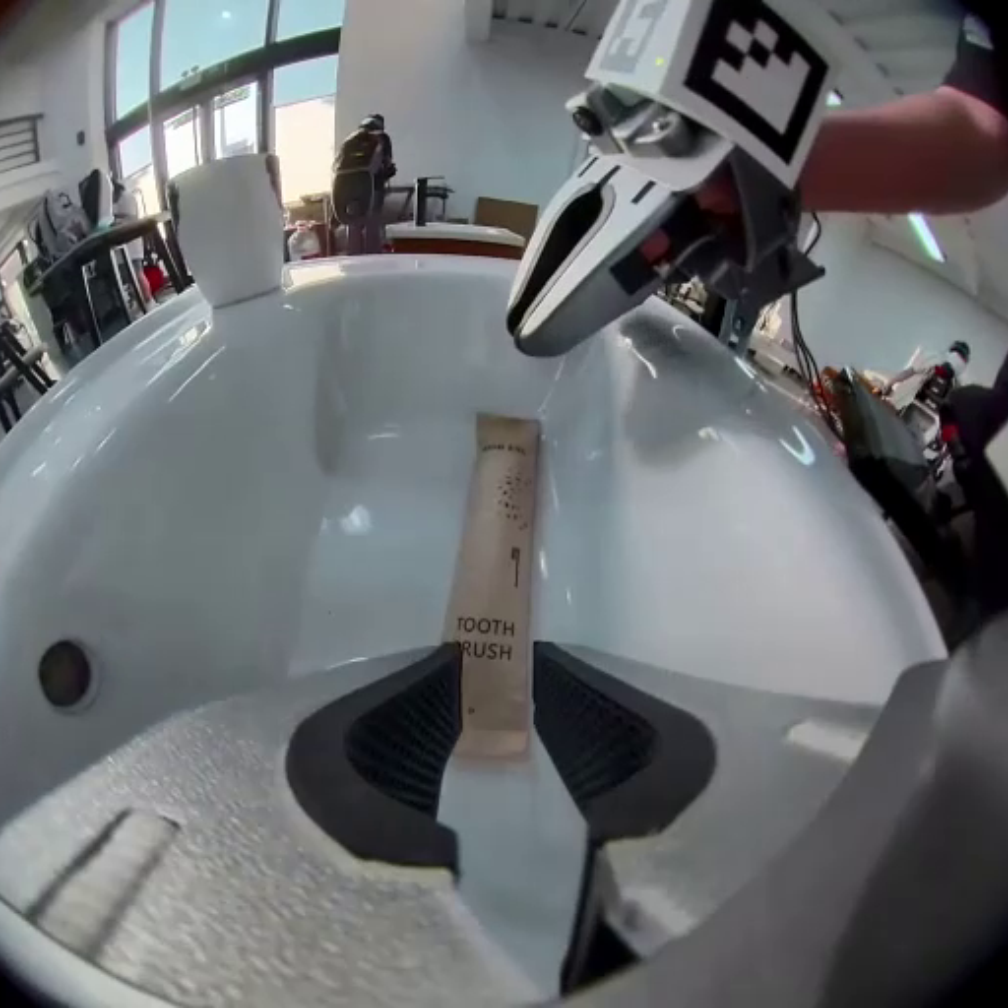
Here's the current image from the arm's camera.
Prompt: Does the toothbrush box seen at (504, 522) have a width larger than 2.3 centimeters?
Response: yes

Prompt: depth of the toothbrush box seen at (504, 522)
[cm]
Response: 17.7 centimeters

